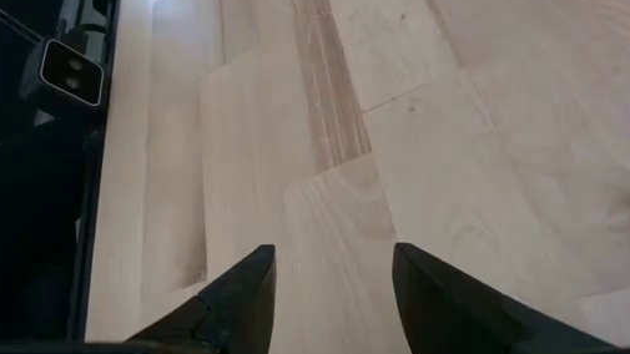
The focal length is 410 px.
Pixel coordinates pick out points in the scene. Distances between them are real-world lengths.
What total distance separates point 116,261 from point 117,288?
1.7 centimetres

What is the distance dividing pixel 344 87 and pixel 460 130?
0.060 metres

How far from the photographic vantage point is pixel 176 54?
0.913ft

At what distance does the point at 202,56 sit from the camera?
0.261 metres

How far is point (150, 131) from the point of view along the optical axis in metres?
0.258

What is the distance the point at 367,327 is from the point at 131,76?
0.252 meters

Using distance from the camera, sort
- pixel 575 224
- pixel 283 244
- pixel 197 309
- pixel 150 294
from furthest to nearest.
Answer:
1. pixel 150 294
2. pixel 283 244
3. pixel 575 224
4. pixel 197 309

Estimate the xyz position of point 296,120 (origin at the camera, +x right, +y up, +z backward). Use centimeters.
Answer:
(-1.0, 2.8, -20.1)

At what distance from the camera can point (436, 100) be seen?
0.170 metres

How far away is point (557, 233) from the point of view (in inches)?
5.16

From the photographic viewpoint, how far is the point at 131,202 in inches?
9.40

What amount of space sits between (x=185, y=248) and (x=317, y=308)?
8.3 centimetres

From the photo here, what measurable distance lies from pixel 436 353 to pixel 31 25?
8.948 ft

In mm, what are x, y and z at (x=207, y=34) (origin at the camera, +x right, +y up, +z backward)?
(-72, 95, -269)

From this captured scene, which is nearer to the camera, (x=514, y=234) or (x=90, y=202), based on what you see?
(x=514, y=234)

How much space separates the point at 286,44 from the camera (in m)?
0.227

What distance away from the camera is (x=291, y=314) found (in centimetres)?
16.2

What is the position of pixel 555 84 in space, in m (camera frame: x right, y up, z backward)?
(0.086, 0.033, -0.150)

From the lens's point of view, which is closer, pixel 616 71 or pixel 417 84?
pixel 616 71

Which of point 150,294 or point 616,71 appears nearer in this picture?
point 616,71

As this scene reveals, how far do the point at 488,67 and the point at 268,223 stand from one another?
112 mm

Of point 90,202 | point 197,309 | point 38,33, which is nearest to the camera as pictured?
point 197,309

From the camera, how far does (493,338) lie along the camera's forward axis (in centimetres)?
6.2
